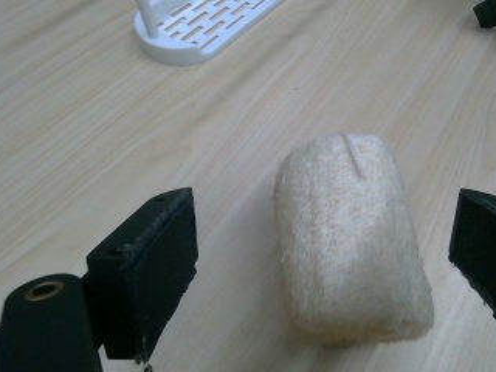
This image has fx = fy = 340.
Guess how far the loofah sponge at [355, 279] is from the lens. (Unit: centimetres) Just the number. 12.0
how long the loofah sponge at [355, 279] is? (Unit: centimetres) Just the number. 8.4
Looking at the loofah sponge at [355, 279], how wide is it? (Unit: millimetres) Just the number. 54
